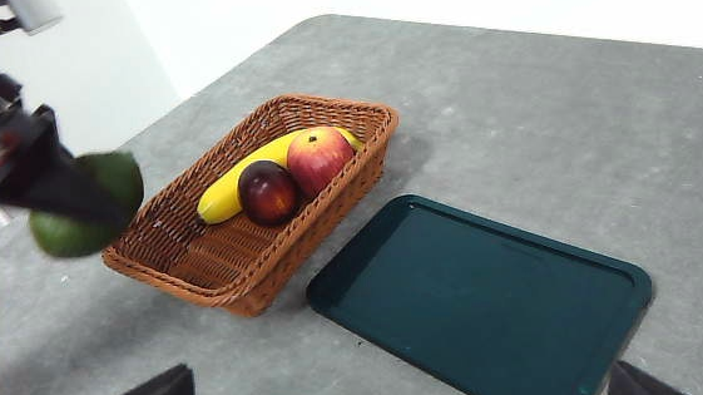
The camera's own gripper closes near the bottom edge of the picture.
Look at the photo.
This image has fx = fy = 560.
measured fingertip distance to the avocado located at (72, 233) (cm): 37
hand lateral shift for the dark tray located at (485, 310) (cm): right: 7
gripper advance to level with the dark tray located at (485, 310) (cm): 32
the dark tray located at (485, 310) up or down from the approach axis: down
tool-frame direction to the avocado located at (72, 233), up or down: down
